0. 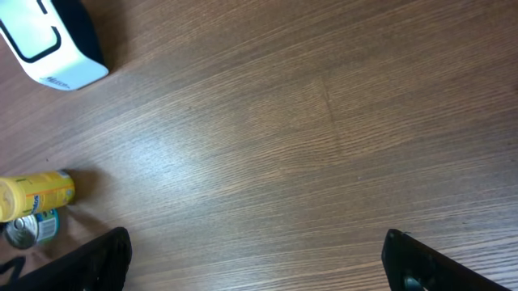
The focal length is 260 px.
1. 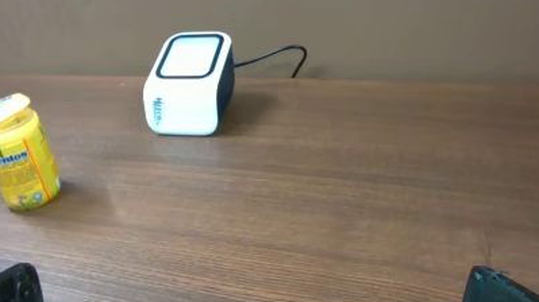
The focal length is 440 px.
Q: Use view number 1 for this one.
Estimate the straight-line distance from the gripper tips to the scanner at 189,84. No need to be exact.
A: 42 centimetres
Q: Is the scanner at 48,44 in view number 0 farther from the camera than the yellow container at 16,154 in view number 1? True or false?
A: False
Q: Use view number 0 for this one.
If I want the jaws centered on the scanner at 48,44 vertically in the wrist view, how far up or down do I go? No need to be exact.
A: 5 centimetres up
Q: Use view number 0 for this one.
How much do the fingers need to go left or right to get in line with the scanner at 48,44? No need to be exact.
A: 26 centimetres left
